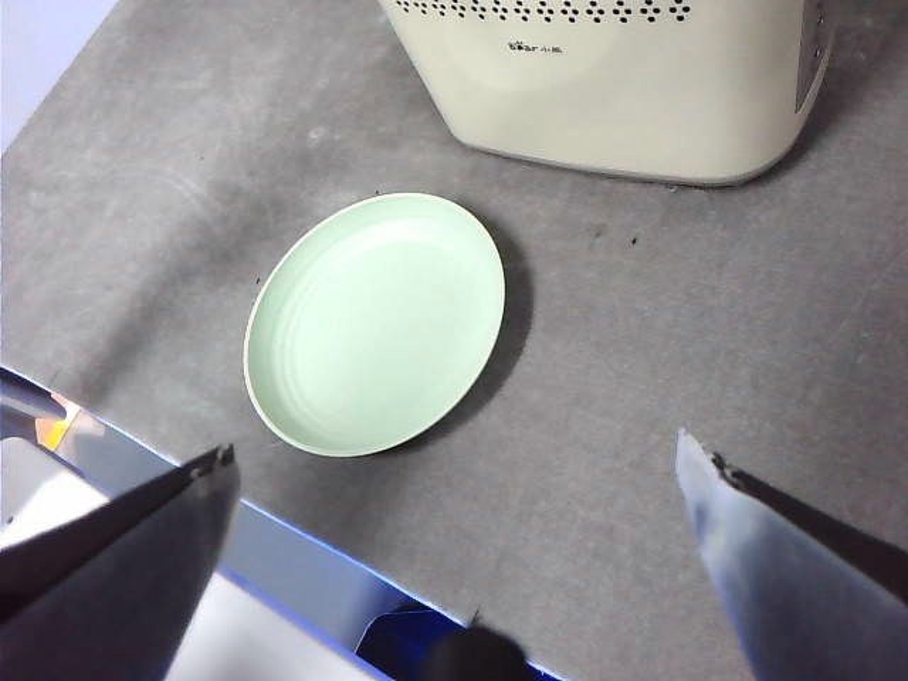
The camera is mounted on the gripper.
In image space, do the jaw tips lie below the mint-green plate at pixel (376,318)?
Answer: Yes.
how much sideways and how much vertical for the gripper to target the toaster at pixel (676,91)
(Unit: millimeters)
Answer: Right: 109 mm, up: 71 mm.
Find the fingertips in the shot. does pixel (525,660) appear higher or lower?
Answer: Lower.
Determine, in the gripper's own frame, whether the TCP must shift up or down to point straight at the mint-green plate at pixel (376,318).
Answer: Down.
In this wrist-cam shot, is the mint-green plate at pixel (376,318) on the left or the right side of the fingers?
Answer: Left.
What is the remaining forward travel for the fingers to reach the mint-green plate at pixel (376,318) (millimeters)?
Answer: 314 mm.
